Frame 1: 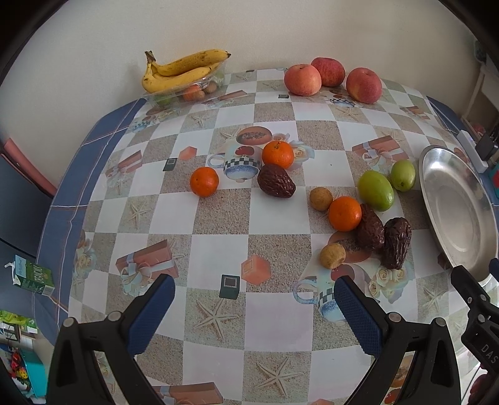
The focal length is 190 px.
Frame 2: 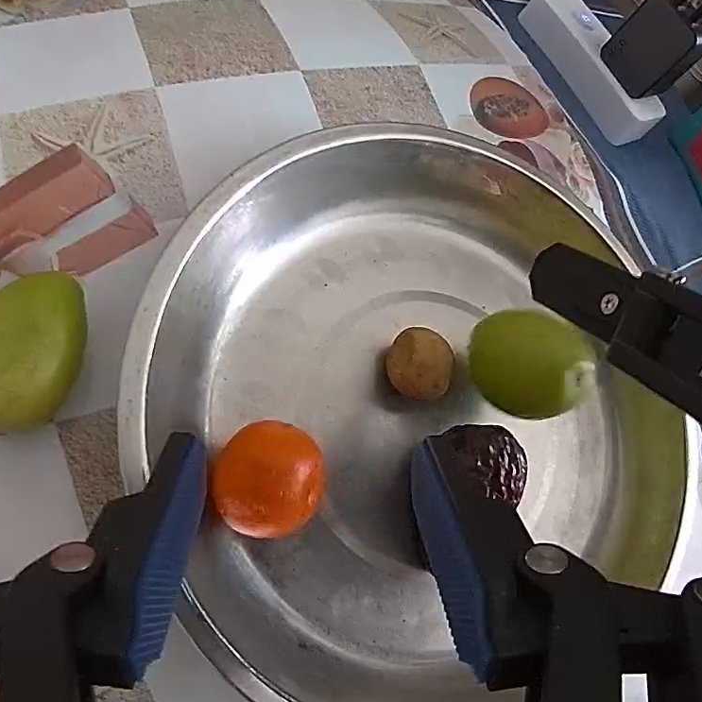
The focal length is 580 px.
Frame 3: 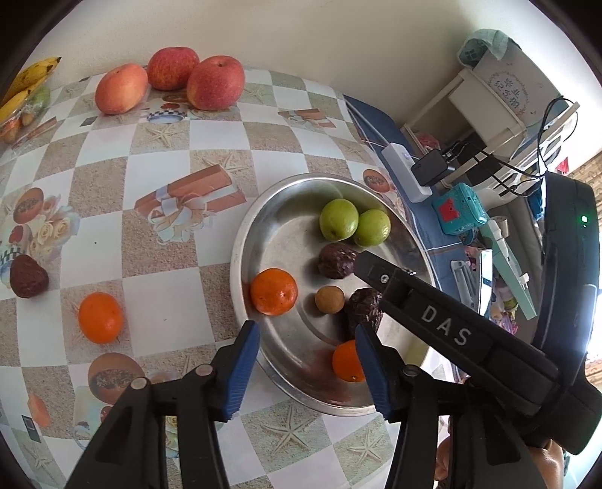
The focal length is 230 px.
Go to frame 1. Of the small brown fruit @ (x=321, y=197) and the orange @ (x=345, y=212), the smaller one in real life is the small brown fruit.
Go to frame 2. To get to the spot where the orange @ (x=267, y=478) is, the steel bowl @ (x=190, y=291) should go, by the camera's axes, 3 centimeters to the right, 5 centimeters down and 2 centimeters back.
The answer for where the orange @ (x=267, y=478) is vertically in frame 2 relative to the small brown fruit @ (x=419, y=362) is down.
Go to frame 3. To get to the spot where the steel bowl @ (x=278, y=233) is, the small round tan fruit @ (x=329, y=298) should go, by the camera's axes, 4 centimeters to the left, 6 centimeters up and 2 centimeters forward.
